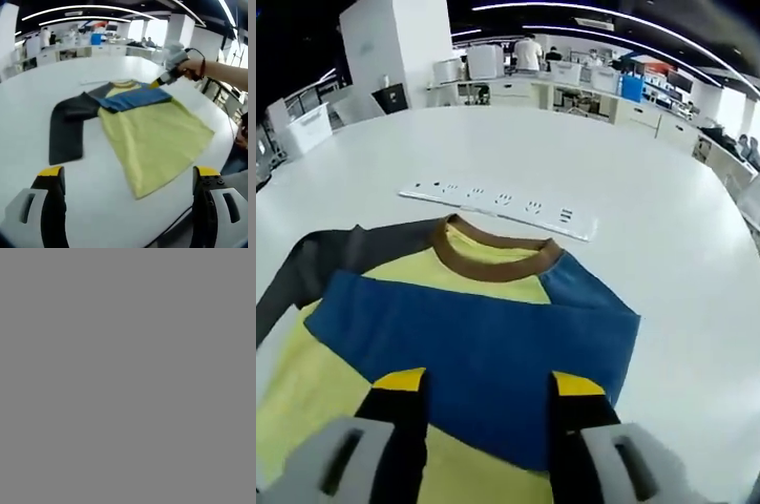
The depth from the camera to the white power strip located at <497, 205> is 28.7 cm.
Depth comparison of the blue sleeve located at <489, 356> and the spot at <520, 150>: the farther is the spot at <520, 150>.
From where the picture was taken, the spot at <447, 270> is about 21.4 cm away.
